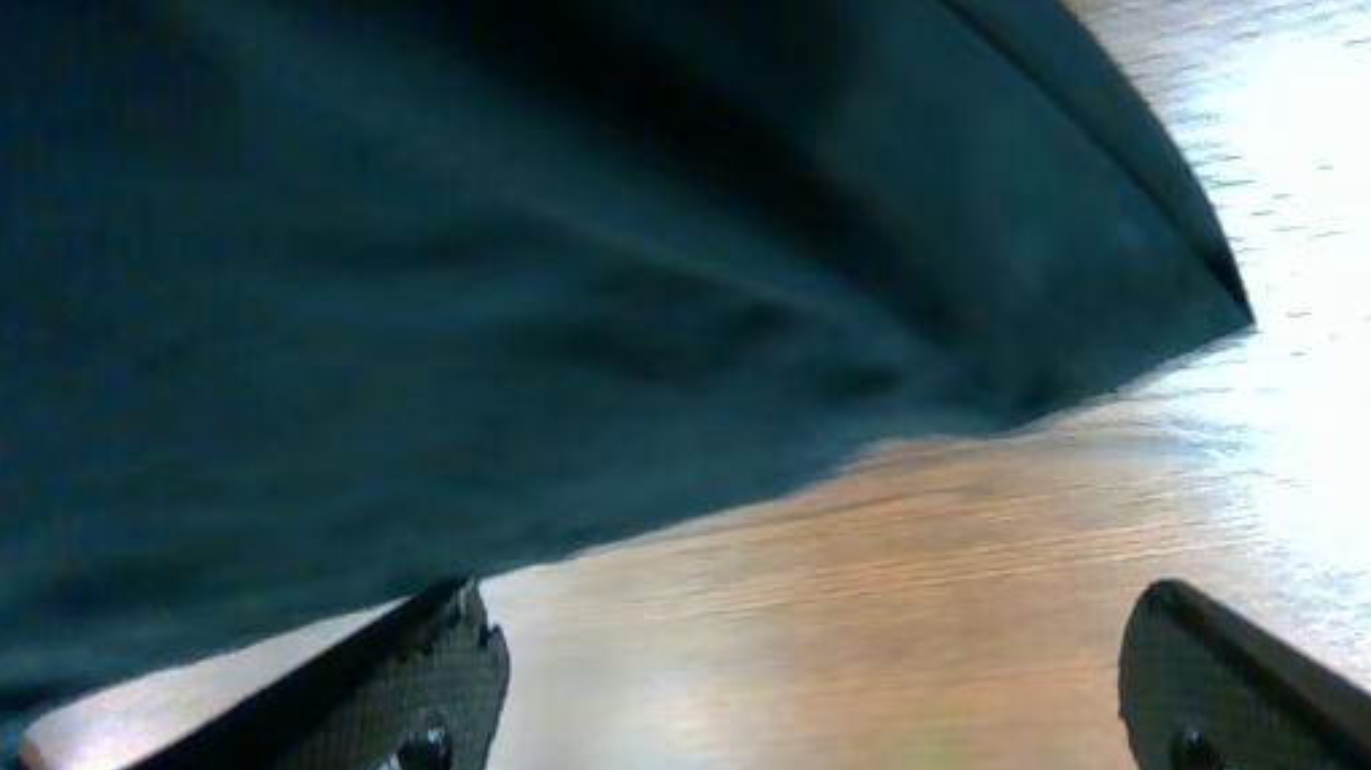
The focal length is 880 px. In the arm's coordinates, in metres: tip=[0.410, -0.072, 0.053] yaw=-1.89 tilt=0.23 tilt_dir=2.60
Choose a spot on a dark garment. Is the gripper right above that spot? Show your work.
Dark garment: pixel (502, 222)
Spot straight below the gripper: (830, 367)
Gap right in the picture ≈ -0.051 m
Gap up in the picture ≈ 0.024 m
Picture right, in the arm's axes = (cos(yaw), sin(yaw)) = (cos(-1.89), sin(-1.89)) = (-0.314, -0.949)
Picture up, in the arm's axes = (-sin(yaw), cos(yaw)) = (0.949, -0.314)
Move = gap right × picture right + gap up × picture up = -0.051 × (-0.314, -0.949) + 0.024 × (0.949, -0.314) = (0.039, 0.041) m
Target = tip + move = (0.410, -0.072) + (0.039, 0.041) = (0.449, -0.031) m
Distance to move = √(0.039² + 0.041²) = 0.057 m
Lined up (within 0.02 m)? 0.057 ≥ 0.02, so no
